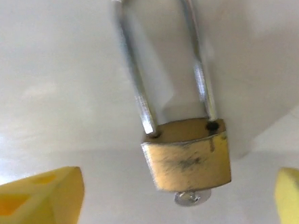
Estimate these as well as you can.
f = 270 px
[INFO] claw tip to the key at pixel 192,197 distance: 2 centimetres
